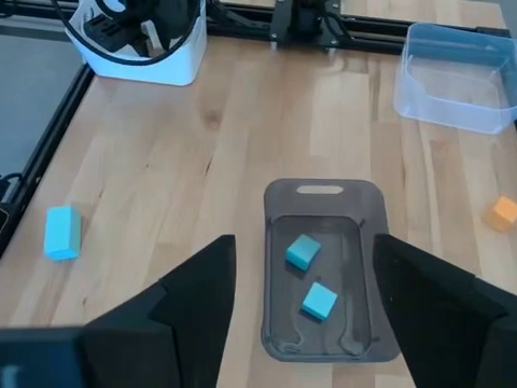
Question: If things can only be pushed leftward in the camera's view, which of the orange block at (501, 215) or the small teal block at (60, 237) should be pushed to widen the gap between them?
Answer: the small teal block

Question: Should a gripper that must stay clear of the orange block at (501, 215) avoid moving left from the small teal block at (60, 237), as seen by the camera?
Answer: no

